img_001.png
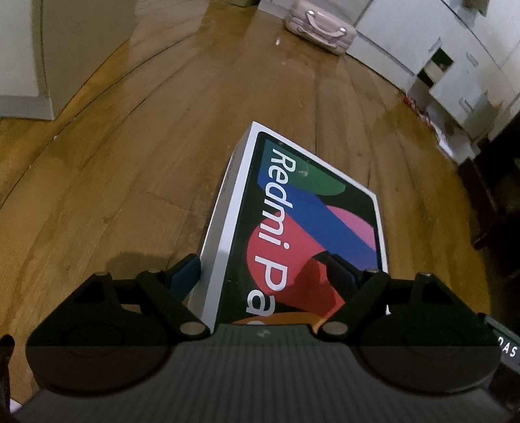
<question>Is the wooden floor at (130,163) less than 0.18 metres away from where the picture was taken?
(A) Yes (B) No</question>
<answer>B</answer>
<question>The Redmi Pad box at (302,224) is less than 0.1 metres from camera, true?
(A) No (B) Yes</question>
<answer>A</answer>
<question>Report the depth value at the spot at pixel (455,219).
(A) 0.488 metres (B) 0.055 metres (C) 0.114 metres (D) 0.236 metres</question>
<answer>A</answer>
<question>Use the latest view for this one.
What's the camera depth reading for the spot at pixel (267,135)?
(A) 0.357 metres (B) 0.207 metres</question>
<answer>B</answer>
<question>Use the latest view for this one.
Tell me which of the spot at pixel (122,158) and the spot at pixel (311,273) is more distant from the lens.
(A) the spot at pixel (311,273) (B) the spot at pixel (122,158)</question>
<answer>B</answer>
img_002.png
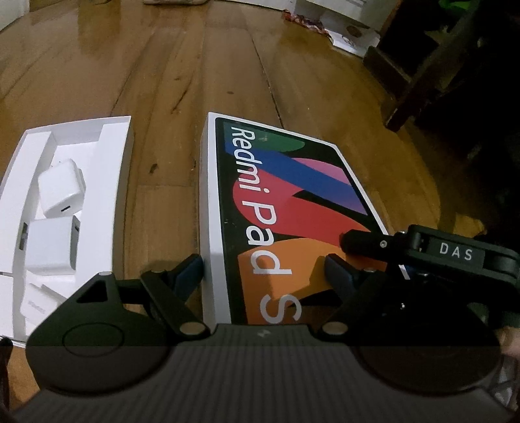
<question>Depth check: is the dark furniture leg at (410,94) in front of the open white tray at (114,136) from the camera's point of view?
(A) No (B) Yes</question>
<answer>A</answer>
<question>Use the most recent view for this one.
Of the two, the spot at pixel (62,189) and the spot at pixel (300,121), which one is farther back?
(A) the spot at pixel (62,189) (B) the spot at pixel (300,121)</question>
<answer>B</answer>
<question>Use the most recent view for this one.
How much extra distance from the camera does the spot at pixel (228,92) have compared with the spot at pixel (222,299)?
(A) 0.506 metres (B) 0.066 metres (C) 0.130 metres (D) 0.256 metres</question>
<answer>D</answer>
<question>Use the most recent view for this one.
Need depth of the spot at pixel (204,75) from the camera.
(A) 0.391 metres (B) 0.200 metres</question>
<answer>A</answer>
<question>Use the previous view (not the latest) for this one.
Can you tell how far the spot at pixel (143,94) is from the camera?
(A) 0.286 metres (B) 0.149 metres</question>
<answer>A</answer>
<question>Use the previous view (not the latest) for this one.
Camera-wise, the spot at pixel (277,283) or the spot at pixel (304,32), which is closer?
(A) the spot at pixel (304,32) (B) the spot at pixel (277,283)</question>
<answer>B</answer>
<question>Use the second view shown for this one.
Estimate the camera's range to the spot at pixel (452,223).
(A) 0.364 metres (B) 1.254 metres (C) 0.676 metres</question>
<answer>A</answer>
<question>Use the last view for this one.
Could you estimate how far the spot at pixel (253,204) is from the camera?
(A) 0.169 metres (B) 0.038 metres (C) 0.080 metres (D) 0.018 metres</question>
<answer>A</answer>
